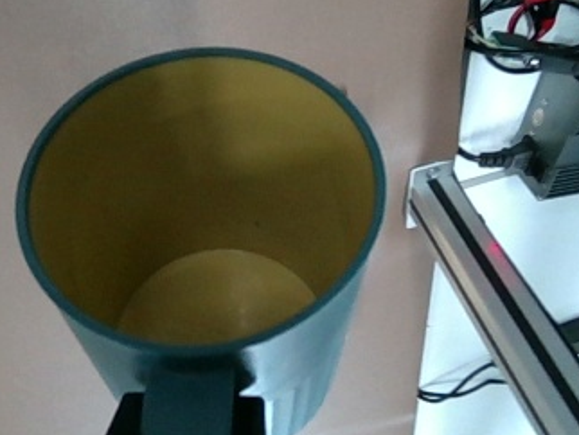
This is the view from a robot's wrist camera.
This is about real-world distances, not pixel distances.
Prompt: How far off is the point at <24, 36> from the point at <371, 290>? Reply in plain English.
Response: From the point at <371, 290> to the point at <24, 36> it is 45.5 centimeters.

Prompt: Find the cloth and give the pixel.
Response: I can't spot any cloth.

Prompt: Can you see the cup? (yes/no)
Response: yes

